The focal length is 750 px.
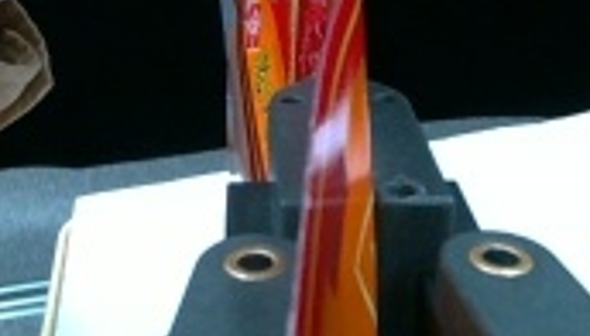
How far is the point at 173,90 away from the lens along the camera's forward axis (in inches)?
50.29

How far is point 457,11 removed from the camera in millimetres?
1265

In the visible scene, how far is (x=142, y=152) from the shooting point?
4.428ft

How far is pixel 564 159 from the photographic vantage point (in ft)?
1.568

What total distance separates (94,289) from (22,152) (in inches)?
38.63

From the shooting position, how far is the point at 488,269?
0.233ft

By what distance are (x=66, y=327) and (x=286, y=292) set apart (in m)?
0.356

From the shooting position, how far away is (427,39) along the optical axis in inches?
50.77

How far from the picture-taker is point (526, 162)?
47.9cm

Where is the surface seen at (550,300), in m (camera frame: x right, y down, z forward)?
(0.022, 0.011, 0.067)

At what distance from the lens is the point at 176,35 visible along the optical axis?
3.973 ft

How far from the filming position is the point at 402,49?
1296 millimetres

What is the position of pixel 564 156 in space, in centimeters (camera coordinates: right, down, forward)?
(17.0, -0.9, 48.0)

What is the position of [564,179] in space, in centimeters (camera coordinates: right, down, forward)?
(16.3, 0.6, 46.1)

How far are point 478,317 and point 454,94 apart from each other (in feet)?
4.386

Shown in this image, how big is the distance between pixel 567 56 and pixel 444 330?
1373 mm
